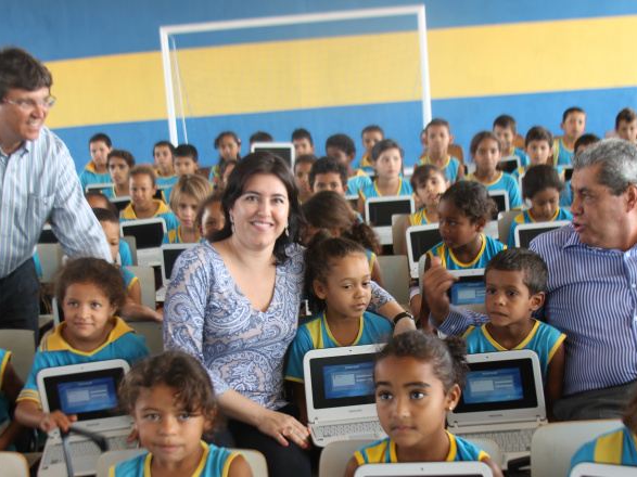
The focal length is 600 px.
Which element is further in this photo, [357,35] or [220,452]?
[357,35]

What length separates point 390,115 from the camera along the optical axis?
8.25 meters

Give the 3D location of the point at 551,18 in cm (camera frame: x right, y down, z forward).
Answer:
(316, -298, 826)

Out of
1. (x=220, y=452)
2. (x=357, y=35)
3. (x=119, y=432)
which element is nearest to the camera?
(x=220, y=452)

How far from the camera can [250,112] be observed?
27.4 feet

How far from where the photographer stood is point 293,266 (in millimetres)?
2147

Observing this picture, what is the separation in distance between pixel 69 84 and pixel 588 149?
8.00 meters

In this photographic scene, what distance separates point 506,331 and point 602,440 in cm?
71

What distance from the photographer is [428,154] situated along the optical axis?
6.42 metres

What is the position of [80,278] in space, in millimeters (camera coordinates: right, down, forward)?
(-895, 149, 2250)

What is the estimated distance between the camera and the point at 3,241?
2430 millimetres

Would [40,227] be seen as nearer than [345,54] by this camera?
Yes

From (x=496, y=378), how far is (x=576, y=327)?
1.22 ft

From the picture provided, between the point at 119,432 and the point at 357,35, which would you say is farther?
the point at 357,35

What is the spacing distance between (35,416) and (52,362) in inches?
10.4

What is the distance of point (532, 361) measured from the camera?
6.48 ft

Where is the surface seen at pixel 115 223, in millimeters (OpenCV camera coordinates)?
(-1243, -90, 3666)

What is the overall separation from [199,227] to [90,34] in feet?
19.5

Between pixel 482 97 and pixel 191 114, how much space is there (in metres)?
4.04

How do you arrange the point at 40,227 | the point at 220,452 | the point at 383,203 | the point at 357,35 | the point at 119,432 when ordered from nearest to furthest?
1. the point at 220,452
2. the point at 119,432
3. the point at 40,227
4. the point at 383,203
5. the point at 357,35

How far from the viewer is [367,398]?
205cm

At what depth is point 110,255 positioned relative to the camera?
8.64 feet

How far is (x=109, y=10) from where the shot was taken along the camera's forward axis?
27.4 feet
